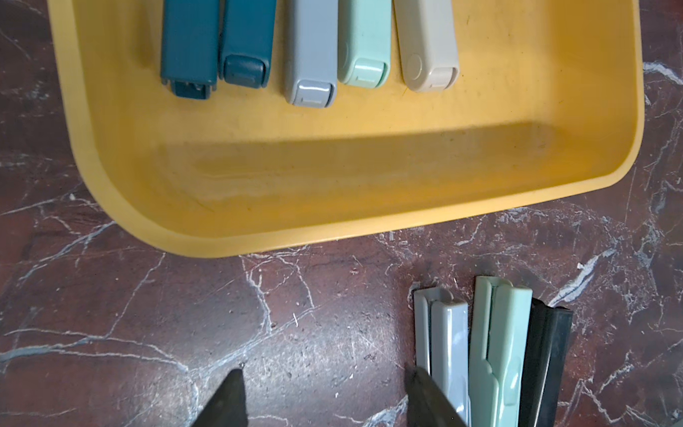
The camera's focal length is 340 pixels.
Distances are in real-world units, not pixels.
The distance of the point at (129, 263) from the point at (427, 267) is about 8.1 in.
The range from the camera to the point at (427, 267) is 10.7 in.
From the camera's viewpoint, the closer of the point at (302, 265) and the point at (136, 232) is the point at (136, 232).
